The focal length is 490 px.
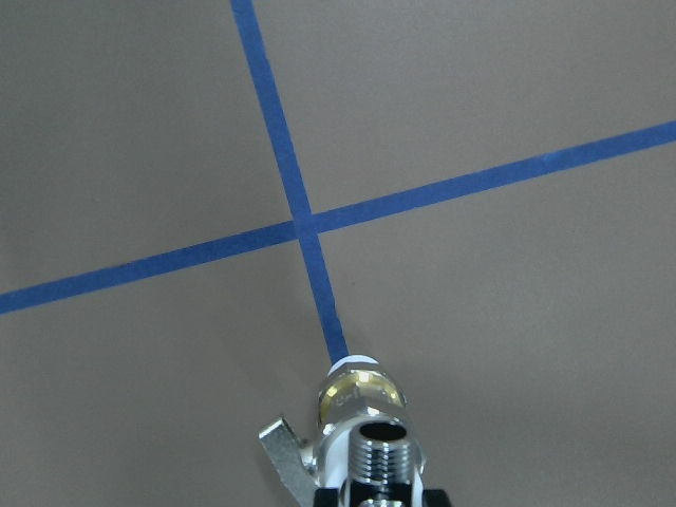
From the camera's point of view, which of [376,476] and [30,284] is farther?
[30,284]

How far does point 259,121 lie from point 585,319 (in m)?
0.194

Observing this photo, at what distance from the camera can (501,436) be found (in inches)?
10.19

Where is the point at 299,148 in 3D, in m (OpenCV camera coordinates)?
(-0.018, -0.051, 0.241)

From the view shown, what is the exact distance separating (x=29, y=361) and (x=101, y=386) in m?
0.039

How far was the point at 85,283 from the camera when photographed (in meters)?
0.248

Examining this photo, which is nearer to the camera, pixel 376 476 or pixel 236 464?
pixel 376 476

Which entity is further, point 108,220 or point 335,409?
point 108,220

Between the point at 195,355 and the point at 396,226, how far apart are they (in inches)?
4.82

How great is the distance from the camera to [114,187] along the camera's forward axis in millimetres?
242

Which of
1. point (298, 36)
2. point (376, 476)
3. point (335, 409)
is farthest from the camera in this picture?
point (298, 36)

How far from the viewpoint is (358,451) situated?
0.148 m

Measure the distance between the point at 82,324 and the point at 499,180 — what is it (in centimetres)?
22.3

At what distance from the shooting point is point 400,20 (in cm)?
23.5

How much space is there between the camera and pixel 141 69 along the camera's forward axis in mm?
236

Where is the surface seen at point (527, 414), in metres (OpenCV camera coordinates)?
(0.101, 0.085, 0.258)

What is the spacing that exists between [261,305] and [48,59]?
0.516ft

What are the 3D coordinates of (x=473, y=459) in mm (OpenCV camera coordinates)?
(73, 110, 260)

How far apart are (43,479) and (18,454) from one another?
19 mm

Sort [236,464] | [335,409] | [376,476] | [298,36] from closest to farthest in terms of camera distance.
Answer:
[376,476] < [335,409] < [298,36] < [236,464]

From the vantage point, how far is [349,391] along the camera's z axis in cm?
21.2

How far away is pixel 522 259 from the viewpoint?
0.248 m

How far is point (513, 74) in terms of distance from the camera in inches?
9.37
